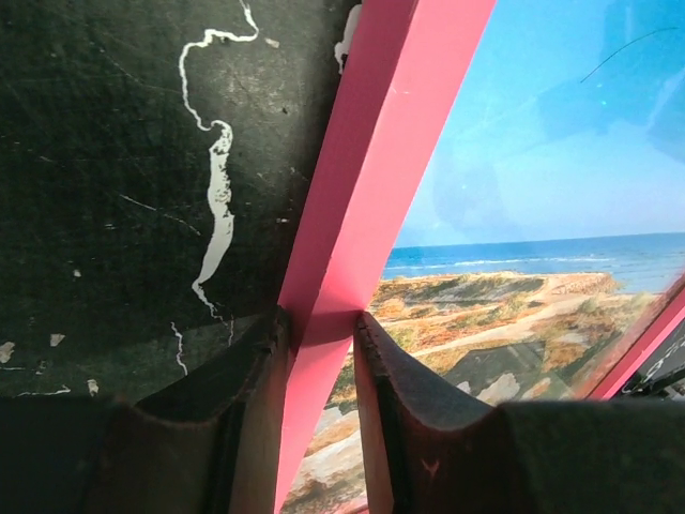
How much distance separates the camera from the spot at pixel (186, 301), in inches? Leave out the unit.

5.3

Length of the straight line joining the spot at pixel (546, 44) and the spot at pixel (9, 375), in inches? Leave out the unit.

6.9

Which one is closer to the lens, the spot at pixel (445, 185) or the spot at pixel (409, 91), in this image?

spot at pixel (409, 91)

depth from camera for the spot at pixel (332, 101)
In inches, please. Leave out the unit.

4.7

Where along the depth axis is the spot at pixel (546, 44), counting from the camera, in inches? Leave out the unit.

5.2

